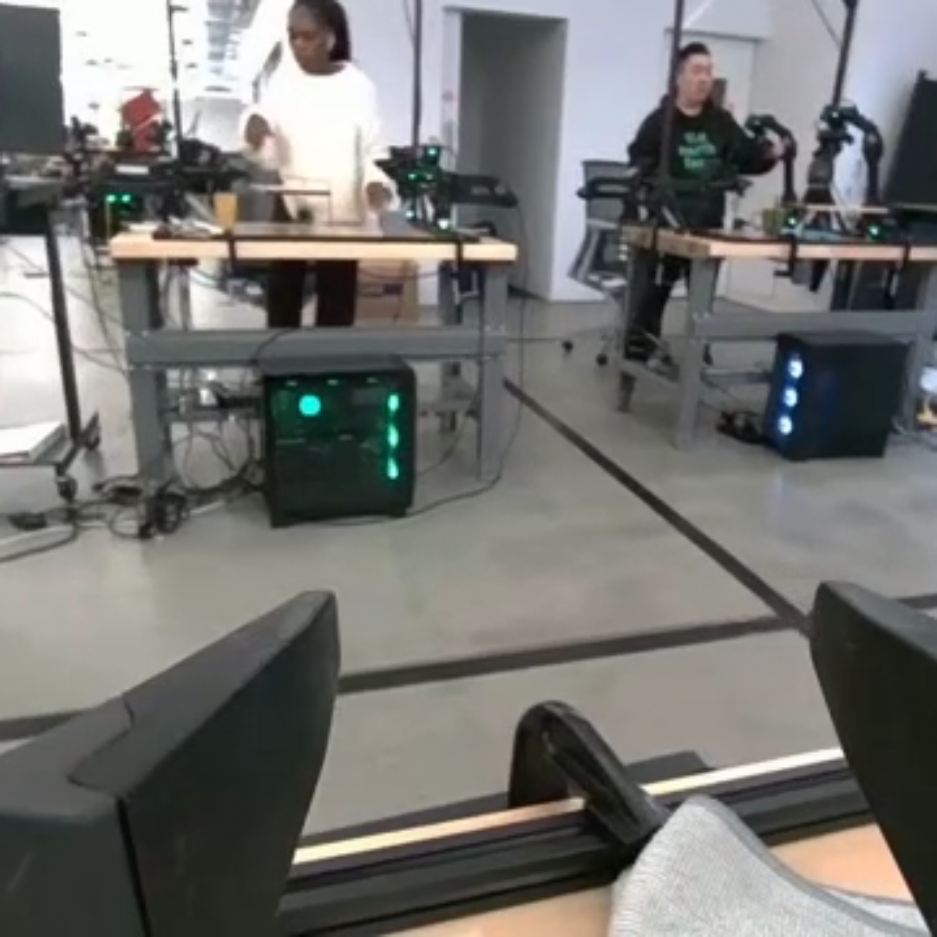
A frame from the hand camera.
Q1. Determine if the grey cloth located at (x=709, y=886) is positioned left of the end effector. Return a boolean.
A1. false

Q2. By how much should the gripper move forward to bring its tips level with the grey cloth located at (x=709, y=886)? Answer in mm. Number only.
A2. 121

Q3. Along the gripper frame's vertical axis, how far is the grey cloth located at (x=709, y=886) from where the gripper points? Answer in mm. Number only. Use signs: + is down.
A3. +170

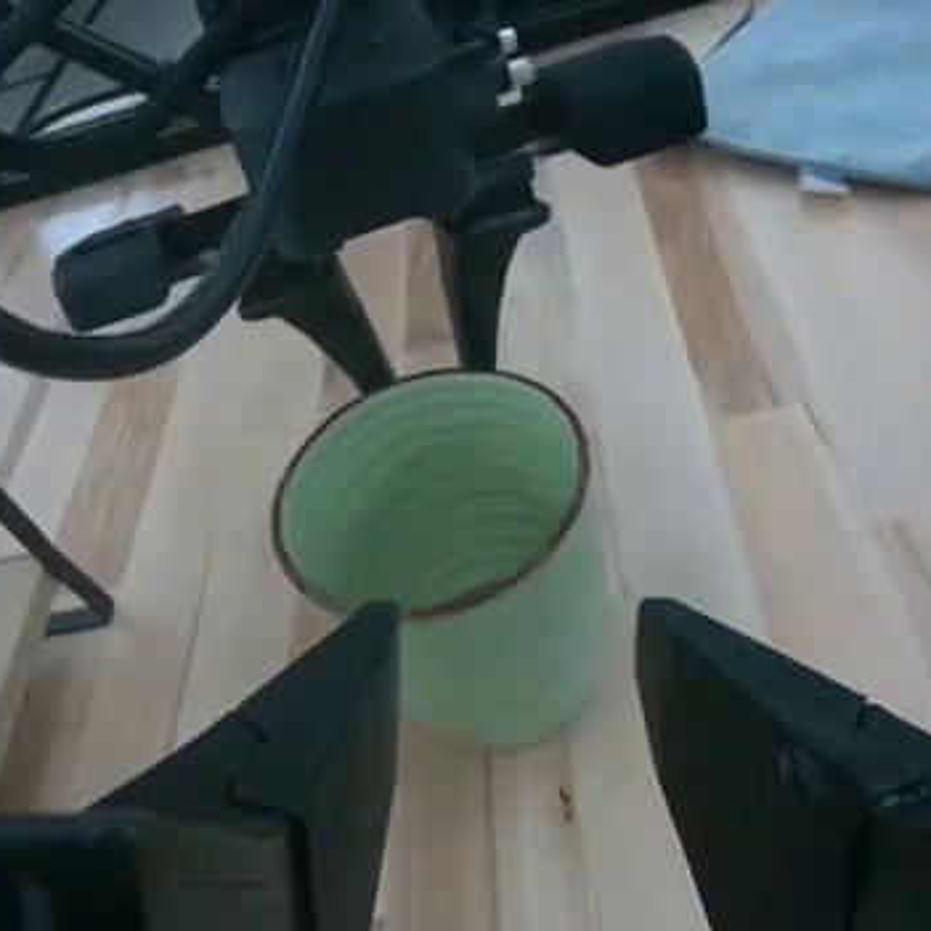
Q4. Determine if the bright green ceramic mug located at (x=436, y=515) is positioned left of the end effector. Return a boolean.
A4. true

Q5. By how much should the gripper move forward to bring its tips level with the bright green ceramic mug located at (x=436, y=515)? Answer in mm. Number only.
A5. 171

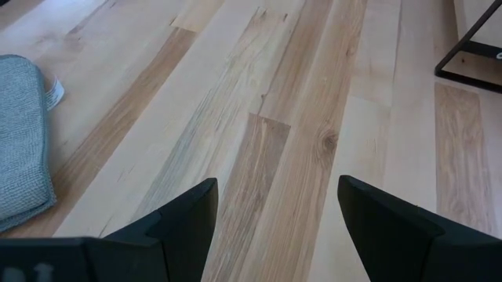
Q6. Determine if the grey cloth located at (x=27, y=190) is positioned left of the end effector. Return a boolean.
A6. true

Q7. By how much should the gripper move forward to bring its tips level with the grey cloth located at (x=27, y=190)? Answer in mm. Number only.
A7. 52

